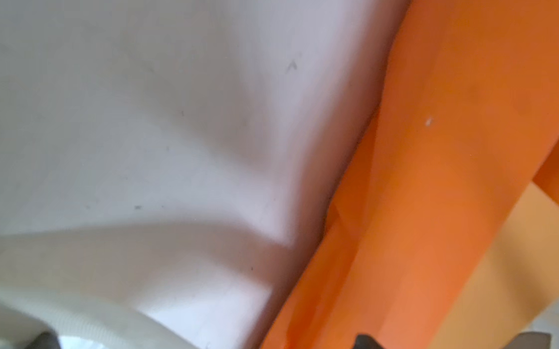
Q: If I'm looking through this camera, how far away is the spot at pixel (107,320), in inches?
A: 3.8 in
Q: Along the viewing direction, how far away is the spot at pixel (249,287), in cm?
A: 15.0 cm
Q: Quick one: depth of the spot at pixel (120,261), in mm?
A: 97 mm
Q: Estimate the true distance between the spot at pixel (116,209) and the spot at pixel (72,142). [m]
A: 0.024 m
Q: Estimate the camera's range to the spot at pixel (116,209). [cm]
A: 9.1 cm
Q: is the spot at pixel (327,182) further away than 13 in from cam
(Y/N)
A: N
